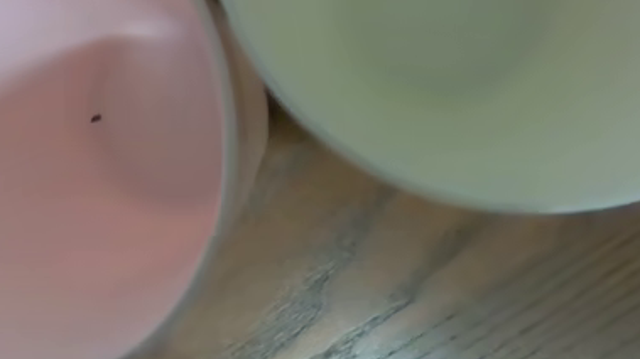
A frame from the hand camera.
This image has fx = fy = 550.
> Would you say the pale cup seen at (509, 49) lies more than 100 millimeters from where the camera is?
Yes
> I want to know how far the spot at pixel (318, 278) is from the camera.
Approximately 158 millimeters
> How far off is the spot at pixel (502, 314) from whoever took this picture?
Approximately 155 millimeters
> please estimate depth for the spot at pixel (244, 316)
Approximately 161 millimeters
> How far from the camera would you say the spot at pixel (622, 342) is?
Approximately 153 millimeters
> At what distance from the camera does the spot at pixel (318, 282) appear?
Approximately 158 millimeters
